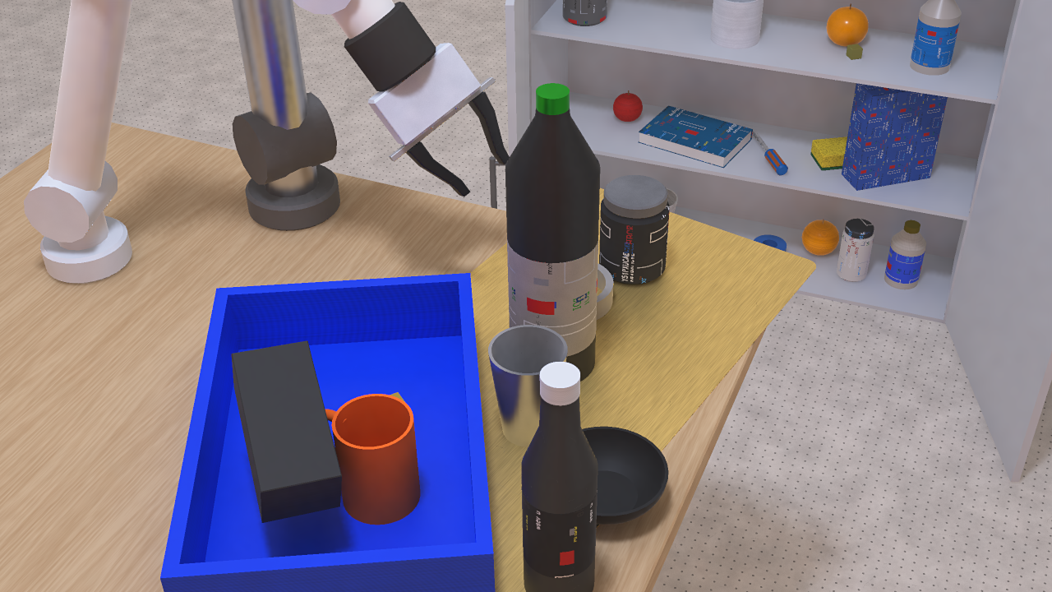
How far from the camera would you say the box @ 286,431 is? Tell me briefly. Close to 102.8 centimetres.
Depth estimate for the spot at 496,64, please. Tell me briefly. About 335.1 centimetres.
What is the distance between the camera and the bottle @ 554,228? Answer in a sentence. The camera is 112.9 centimetres from the bottle @ 554,228.
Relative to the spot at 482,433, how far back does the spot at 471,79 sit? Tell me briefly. Around 16.9 centimetres deeper.
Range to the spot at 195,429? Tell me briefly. Approximately 109.5 centimetres.
